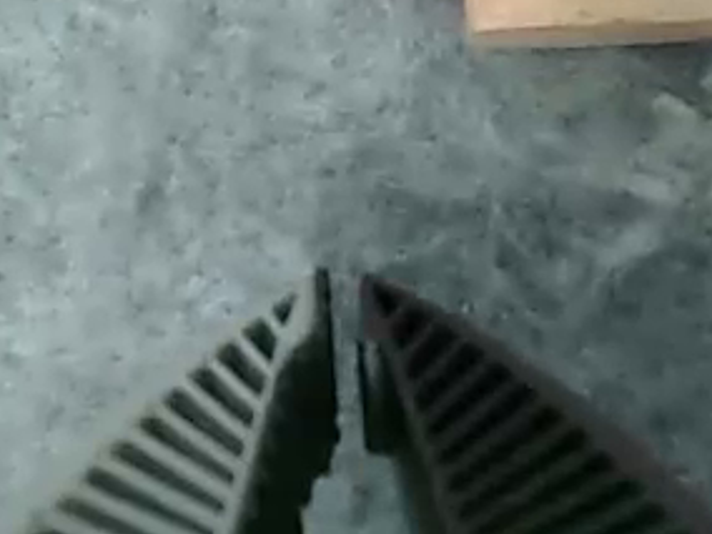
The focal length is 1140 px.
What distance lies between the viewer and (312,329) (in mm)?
116

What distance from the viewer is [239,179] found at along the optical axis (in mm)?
148

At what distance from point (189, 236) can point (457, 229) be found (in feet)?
0.114

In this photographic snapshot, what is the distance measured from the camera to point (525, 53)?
142 millimetres

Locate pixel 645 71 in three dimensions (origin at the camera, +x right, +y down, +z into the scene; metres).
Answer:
(0.036, -0.024, 0.138)

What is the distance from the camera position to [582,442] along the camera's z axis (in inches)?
3.92

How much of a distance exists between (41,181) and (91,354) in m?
0.023

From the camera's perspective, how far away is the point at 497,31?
137 millimetres

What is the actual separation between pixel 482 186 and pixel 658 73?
2.6cm

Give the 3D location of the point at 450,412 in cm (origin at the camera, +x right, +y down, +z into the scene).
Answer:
(0.9, 1.3, 10.5)

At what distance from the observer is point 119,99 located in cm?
15.0

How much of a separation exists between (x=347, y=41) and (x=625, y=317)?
0.050 meters

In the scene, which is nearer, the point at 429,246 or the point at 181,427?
the point at 181,427

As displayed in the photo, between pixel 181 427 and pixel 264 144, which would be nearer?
pixel 181 427

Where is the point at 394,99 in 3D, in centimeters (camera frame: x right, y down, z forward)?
(0.5, -2.2, 14.5)

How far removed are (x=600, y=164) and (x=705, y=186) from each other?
1.3cm

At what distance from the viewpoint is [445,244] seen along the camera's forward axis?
143mm

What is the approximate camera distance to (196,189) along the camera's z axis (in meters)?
0.149

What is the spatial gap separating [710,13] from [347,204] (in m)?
0.051

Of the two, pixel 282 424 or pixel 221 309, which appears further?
pixel 221 309

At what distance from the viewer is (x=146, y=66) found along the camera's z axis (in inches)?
5.91
